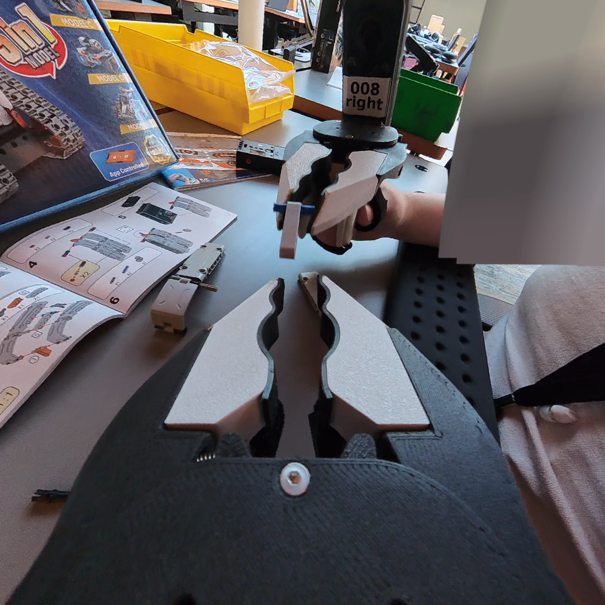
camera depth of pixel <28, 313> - 17.7 cm
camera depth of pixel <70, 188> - 23.5 cm
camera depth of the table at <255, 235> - 31.3 cm
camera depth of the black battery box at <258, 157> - 40.0 cm
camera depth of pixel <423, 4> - 488.5 cm
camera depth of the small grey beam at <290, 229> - 13.6 cm
